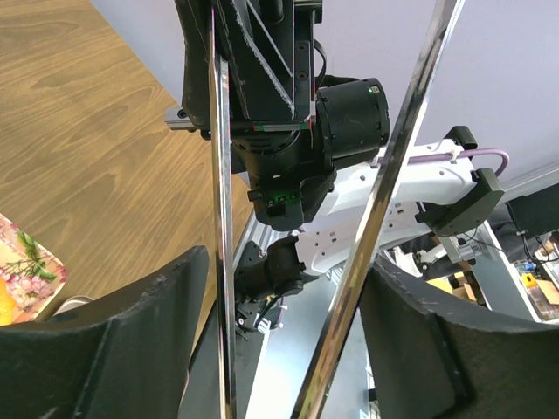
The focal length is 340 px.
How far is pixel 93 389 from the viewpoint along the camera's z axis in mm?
63

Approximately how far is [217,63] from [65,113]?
46.8 centimetres

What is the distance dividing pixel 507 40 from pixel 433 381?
76.4cm

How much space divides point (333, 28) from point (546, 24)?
37.7cm

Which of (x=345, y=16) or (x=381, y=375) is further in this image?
(x=345, y=16)

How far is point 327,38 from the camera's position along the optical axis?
653 mm

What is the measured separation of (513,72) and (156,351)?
2.656ft

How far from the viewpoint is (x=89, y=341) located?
60mm

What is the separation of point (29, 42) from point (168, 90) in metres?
0.290

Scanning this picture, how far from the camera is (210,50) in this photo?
119mm

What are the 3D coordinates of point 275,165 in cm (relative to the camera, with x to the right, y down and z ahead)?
(-0.6, -3.9, 28.5)

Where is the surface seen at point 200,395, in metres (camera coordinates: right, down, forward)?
(-0.111, 0.248, 0.457)

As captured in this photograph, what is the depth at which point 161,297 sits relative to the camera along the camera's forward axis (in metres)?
0.094

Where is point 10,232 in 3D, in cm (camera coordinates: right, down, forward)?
(-28.4, 2.1, 35.3)

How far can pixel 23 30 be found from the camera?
1.589 ft

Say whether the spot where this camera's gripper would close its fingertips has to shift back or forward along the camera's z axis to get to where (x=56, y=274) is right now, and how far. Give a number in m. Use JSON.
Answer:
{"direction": "forward", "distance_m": 0.223}

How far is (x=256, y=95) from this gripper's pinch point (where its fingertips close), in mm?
71

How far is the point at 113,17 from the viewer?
26.67 inches

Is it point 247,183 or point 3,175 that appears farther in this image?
point 247,183

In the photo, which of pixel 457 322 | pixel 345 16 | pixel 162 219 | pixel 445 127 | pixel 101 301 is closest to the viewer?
pixel 457 322

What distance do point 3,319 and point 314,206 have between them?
30.4 centimetres

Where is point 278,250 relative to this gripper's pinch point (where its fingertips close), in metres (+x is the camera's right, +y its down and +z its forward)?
(-0.005, 0.046, 0.412)

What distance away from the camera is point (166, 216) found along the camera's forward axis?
0.555 meters

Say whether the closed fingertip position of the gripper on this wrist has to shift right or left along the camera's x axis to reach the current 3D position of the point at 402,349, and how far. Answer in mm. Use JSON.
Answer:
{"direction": "right", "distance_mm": 33}

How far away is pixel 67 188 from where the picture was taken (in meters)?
0.436

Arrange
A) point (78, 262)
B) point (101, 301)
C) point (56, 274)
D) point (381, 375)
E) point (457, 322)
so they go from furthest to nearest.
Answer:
point (78, 262) → point (56, 274) → point (381, 375) → point (101, 301) → point (457, 322)

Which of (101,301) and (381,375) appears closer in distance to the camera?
(101,301)
